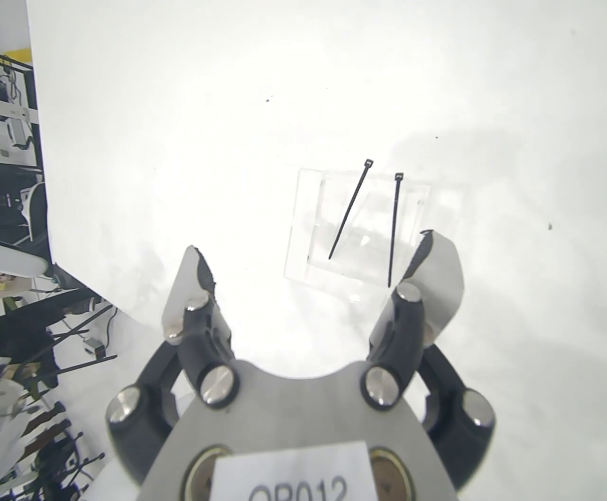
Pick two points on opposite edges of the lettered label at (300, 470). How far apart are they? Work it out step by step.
Real span ≈ 3.3 cm
Edge pixels: (213, 470), (371, 470)
Span in pixels = 371 − 213 = 158 px
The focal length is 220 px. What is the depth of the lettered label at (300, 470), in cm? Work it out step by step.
Distance = focal length × real span / span in pixels = 220 × 3.3 / 158 = 4.6 cm
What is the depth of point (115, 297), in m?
0.393
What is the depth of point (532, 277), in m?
0.145
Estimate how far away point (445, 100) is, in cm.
15.0
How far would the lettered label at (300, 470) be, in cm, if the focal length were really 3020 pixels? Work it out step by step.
Distance = focal length × real span / span in pixels = 3020 × 3.3 / 158 = 63.1 cm
